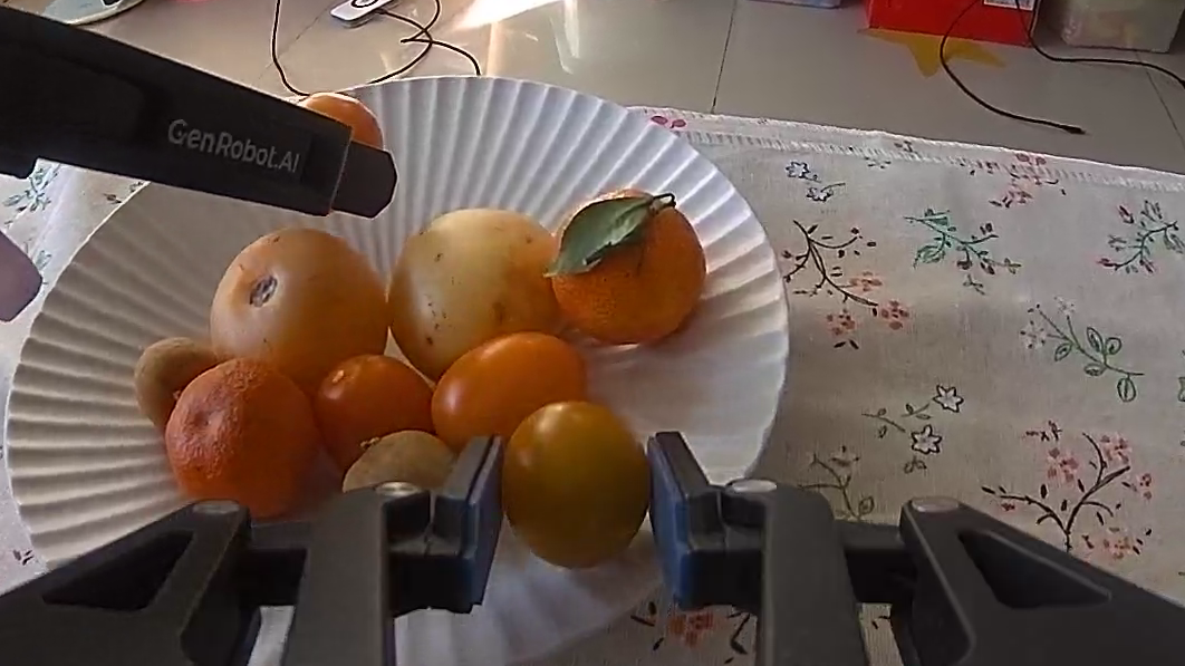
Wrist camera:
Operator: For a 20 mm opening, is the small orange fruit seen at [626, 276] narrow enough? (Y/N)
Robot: N
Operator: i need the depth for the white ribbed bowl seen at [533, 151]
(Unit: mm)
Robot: I'd estimate 265 mm.
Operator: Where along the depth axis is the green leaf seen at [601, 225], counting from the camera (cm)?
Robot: Somewhere near 19.2 cm.
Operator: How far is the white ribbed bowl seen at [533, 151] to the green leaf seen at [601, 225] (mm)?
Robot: Estimated: 81 mm.
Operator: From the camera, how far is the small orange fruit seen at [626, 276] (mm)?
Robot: It's 191 mm away.
